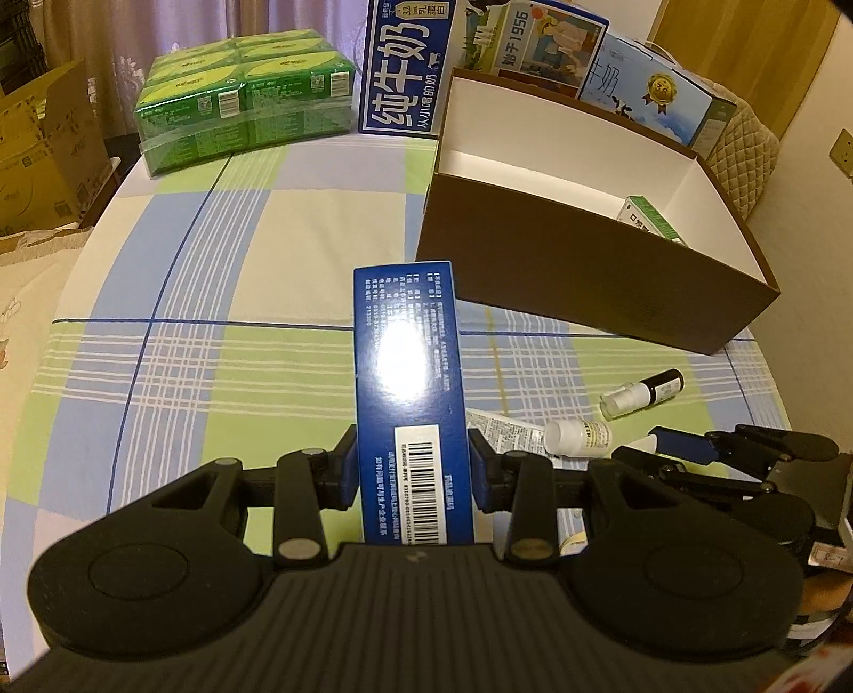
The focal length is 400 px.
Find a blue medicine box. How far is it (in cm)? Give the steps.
Pixel: (407, 384)
Edge pixels: (356, 408), (463, 402)
Span in pixels = sqrt((463 - 356)**2 + (408 - 402)**2) = 107 px
Physical span ~ 3.7 cm
Distance = focal length * physical span / span in pixels = 400 * 3.7 / 107 = 13.8 cm
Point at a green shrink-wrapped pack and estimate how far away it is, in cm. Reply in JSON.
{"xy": [240, 102], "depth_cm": 35.9}
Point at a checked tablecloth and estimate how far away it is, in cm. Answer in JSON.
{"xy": [213, 373], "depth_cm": 27.2}
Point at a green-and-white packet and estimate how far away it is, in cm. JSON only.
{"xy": [652, 219], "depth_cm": 37.2}
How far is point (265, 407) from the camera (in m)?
0.266
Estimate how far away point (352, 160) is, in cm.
43.6
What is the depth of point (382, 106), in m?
0.440
